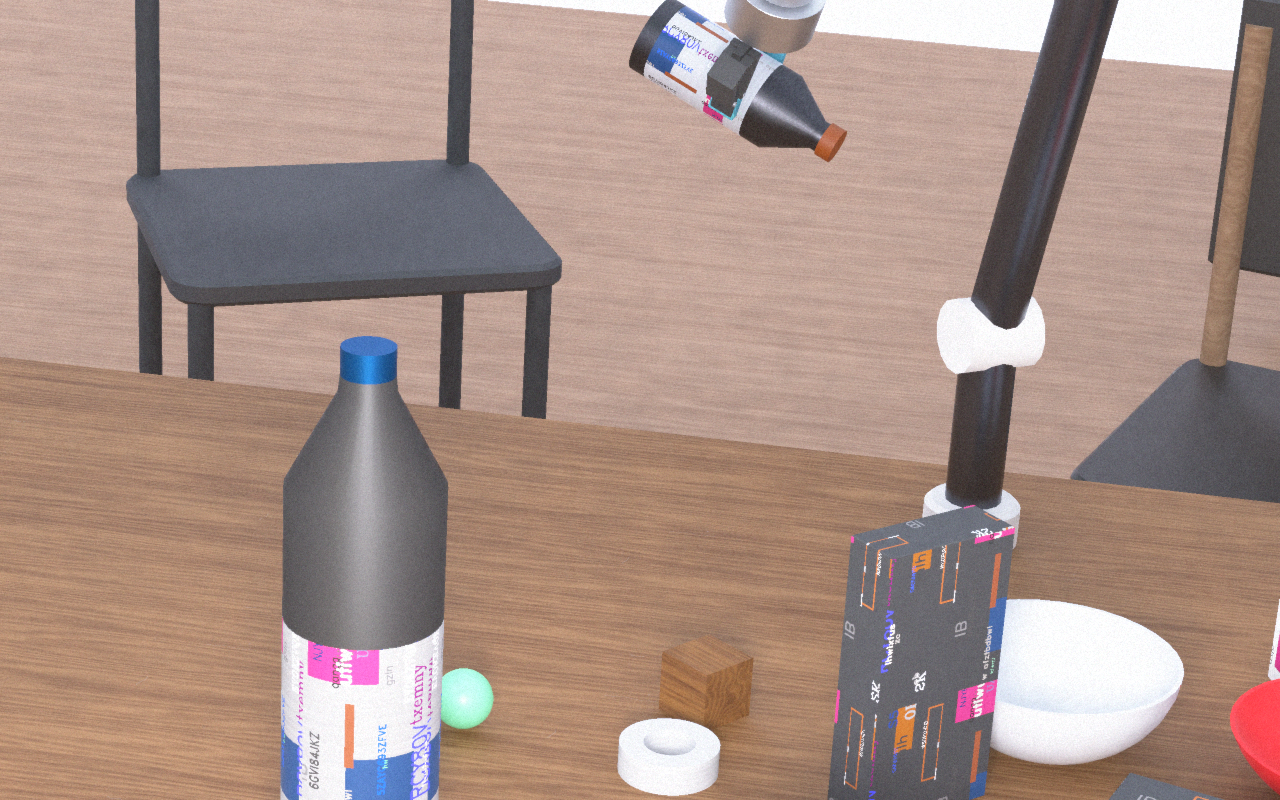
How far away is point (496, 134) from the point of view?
519.8 centimetres

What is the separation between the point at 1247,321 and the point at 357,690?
3.179 meters

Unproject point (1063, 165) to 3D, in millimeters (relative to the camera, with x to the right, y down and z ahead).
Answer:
(285, -158, 1864)

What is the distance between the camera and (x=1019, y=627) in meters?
1.802

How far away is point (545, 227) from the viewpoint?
4689 mm

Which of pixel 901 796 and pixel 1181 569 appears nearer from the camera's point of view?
pixel 901 796

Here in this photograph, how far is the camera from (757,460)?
214.7 centimetres

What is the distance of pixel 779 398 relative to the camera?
13.140 ft

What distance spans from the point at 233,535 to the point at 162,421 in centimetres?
22.2

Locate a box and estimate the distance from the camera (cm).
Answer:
(921, 658), 160.0 cm

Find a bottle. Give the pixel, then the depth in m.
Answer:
(768, 97), 2.258 m

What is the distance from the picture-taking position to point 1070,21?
1.799 meters

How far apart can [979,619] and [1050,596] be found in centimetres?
33.9

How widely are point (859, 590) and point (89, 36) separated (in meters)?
4.392

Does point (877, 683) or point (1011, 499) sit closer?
point (877, 683)

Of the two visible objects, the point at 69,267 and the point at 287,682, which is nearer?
the point at 287,682

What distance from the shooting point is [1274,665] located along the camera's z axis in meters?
1.834

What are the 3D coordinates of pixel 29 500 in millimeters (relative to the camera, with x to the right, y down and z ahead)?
(-441, 73, 2001)

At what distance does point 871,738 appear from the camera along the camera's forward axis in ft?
5.256
